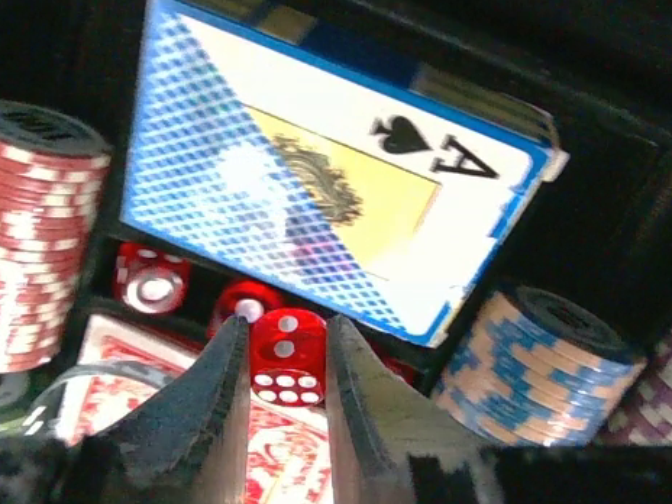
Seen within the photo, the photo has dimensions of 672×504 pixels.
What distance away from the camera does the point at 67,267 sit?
0.165 m

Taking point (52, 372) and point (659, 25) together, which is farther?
point (52, 372)

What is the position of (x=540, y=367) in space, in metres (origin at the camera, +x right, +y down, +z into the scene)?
(0.047, 0.026, 0.146)

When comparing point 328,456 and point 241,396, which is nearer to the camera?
point 241,396

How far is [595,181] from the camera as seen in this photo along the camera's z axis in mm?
158

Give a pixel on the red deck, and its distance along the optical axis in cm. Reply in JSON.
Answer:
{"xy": [286, 474], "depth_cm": 19.0}

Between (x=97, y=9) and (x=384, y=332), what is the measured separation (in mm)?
118

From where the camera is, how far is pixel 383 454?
0.073 meters

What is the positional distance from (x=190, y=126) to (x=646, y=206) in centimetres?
11.3

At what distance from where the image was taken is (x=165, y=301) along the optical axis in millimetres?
176

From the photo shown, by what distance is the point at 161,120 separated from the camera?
0.475ft

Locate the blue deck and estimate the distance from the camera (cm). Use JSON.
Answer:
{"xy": [323, 190], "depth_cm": 14.6}

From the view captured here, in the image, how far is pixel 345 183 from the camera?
14.4 centimetres

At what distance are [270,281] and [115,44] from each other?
0.256 feet

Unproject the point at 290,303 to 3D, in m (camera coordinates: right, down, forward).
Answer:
(-0.013, 0.014, 0.175)

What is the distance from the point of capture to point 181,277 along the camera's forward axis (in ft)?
0.570

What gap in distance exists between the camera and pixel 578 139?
0.506ft

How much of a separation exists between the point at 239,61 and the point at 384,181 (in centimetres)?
4.1

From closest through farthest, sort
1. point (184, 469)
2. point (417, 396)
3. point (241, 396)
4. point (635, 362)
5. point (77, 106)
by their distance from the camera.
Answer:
point (184, 469) → point (417, 396) → point (241, 396) → point (635, 362) → point (77, 106)

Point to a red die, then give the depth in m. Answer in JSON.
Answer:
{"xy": [286, 349], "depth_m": 0.164}
